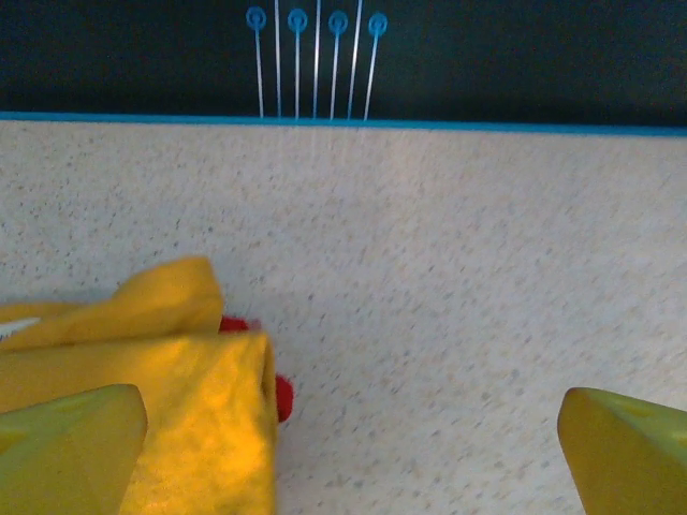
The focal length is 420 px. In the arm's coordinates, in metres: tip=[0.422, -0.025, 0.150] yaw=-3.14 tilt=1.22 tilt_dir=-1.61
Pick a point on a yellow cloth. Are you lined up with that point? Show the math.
Yellow cloth: pixel (161, 364)
Going straight down, the gripper lands: below the picture
Offset right in the picture ≈ -0.065 m
Offset up in the picture ≈ 0.036 m
Picture right, in the arm's axes = (cos(yaw), sin(yaw)) = (cos(-3.14), sin(-3.14)) = (-1.000, -0.002)
Picture up, in the arm's axes = (-sin(yaw), cos(yaw)) = (0.002, -1.000)
Move = offset right × picture right + offset up × picture up = -0.065 × (-1.000, -0.002) + 0.036 × (0.002, -1.000) = (0.065, -0.036) m
New position = tip + move = (0.422, -0.025) + (0.065, -0.036) = (0.487, -0.061) m
Distance to move = √(0.065² + (-0.036)²) = 0.074 m
Lined up (within 0.02 m)? 0.074 ≥ 0.02, so no
